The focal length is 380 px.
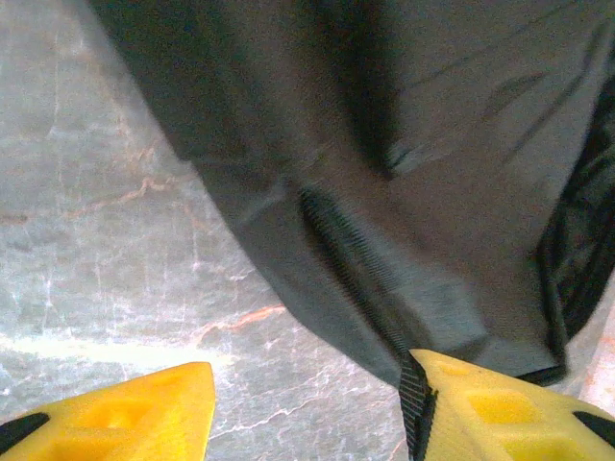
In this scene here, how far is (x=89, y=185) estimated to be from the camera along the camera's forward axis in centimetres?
18.3

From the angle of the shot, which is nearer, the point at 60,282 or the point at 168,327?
the point at 60,282

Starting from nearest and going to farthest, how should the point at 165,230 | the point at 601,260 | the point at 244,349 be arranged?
1. the point at 165,230
2. the point at 244,349
3. the point at 601,260

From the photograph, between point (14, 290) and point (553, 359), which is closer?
point (14, 290)

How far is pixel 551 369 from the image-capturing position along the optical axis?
0.21 metres

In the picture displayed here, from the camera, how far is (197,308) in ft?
0.74

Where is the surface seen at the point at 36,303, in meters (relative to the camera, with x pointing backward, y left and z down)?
(-0.182, 0.130, 0.035)

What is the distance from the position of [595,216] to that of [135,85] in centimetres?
33.1

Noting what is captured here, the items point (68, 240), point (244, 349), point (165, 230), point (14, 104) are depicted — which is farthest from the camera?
point (244, 349)

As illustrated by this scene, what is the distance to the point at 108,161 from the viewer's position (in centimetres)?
18.5

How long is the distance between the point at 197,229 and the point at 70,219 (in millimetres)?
62

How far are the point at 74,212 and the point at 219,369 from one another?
128mm

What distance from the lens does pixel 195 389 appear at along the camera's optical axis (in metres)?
0.08

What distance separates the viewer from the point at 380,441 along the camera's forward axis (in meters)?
0.34

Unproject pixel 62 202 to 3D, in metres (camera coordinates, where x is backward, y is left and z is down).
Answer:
(-0.179, 0.114, -0.014)

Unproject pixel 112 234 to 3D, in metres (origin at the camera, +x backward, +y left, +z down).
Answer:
(-0.193, 0.098, 0.002)

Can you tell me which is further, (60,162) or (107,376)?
(107,376)

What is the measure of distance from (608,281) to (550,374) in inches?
4.19

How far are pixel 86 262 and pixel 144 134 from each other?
0.233 feet

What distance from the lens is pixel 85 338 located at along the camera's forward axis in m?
0.20

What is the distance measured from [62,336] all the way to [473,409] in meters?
0.20

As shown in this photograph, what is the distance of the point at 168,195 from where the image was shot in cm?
20.3

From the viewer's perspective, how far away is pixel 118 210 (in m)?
0.19
